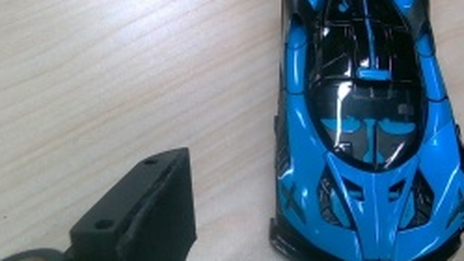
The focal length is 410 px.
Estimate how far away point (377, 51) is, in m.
0.148
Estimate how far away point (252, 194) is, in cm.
15.0
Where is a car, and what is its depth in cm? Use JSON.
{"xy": [375, 168], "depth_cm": 13.3}
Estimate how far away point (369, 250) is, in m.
0.124
